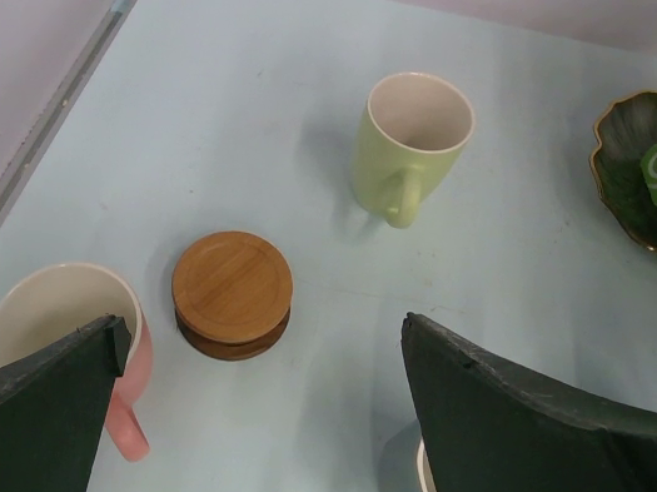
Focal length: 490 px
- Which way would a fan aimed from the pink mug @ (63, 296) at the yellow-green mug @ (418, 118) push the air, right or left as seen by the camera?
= right
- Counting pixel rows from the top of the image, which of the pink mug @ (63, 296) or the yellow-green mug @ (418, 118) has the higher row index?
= the pink mug
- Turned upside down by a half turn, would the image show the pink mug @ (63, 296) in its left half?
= no
